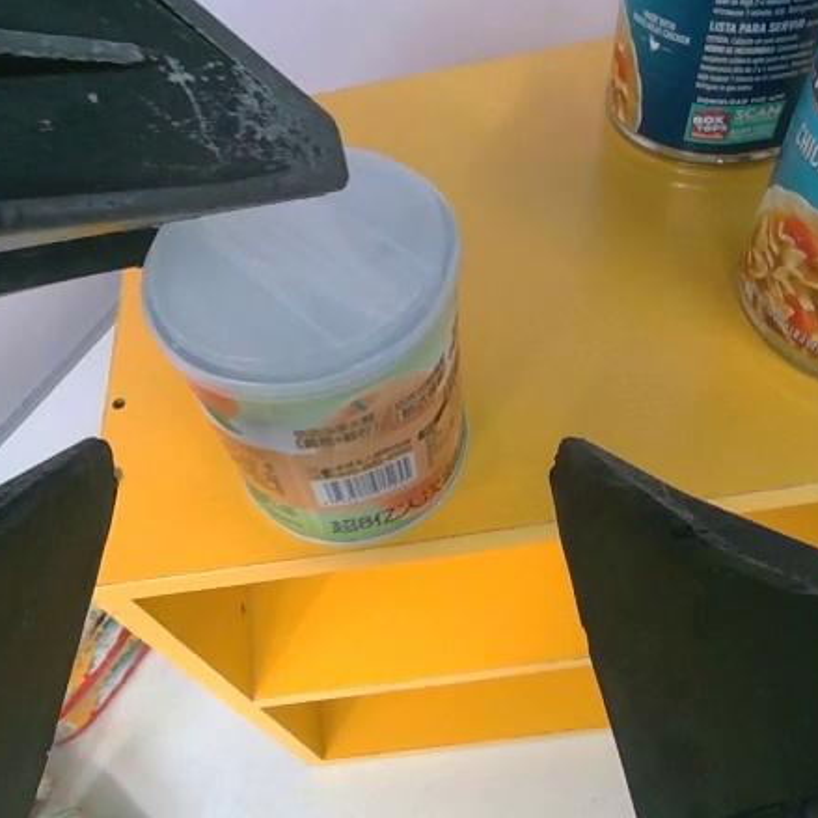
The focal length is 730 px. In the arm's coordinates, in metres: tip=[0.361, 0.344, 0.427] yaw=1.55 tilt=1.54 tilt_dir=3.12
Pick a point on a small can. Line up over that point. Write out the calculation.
Small can: at (727, 2)
Spot straight below the gripper: (448, 769)
Error right in the image ≈ 0.129 m
Error up in the image ≈ 0.158 m
Image right, in the arm's axes = (cos(yaw), sin(yaw)) = (cos(1.55), sin(1.55)) = (0.021, 1.000)
Image up, in the arm's axes = (-sin(yaw), cos(yaw)) = (-1.000, 0.021)
Move = error right * image right + error up * image up = 0.129 * (0.021, 1.000) + 0.158 * (-1.000, 0.021) = (-0.155, 0.132) m
Target = tip + move = (0.361, 0.344) + (-0.155, 0.132) = (0.206, 0.476) m
Distance to move = sqrt((-0.155)^2 + 0.132^2) = 0.204 m
Lined up already (within 0.02 m)? 0.204 >= 0.02, so no
